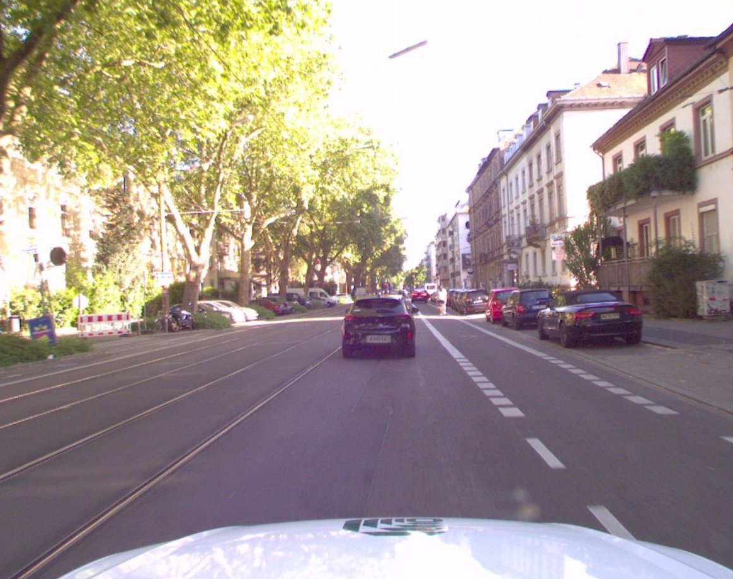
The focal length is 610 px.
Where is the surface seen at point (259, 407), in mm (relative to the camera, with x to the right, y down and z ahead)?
(-1417, 1558, 8209)

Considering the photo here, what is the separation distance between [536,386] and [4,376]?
12630 millimetres

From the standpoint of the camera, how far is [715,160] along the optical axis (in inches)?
759

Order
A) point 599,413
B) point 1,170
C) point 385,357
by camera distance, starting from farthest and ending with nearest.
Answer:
1. point 1,170
2. point 385,357
3. point 599,413

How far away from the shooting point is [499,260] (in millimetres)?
62363

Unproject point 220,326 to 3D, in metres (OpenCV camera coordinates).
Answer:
(-7.45, 1.87, 31.74)

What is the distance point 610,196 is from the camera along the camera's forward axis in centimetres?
2456

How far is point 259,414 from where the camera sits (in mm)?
7730

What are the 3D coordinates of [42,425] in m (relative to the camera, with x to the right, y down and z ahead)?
(-4.00, 1.67, 7.72)

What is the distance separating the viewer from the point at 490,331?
2260 centimetres

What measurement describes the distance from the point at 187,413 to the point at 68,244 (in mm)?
37144

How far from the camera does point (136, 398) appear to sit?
949 cm

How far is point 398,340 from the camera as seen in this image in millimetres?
13298

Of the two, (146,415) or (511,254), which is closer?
(146,415)

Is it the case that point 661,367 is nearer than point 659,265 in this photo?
Yes

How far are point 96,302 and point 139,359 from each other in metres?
21.6

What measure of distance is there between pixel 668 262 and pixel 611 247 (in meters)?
7.16

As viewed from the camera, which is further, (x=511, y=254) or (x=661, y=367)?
(x=511, y=254)

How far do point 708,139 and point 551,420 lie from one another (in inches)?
687

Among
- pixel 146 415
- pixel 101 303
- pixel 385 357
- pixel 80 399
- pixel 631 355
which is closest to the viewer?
pixel 146 415

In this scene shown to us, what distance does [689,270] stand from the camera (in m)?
18.7

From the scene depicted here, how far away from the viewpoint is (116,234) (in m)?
40.0

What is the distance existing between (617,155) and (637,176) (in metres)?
7.55
